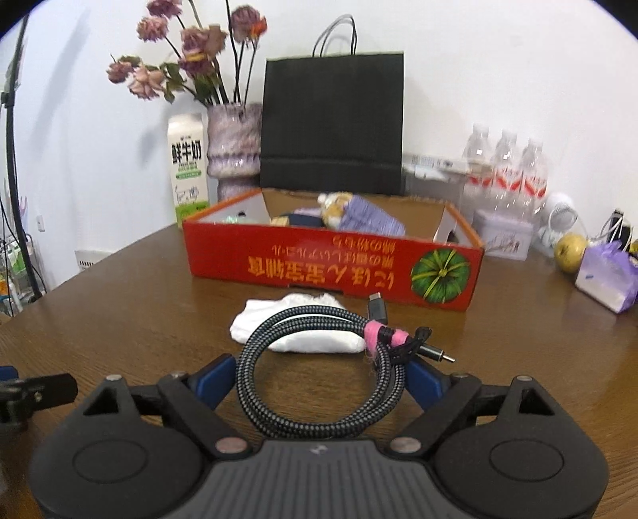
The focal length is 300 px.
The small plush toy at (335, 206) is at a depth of 365 mm.
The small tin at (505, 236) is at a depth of 419 mm.
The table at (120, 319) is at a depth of 256 mm.
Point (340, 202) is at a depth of 362 mm.
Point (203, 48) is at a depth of 341 mm.
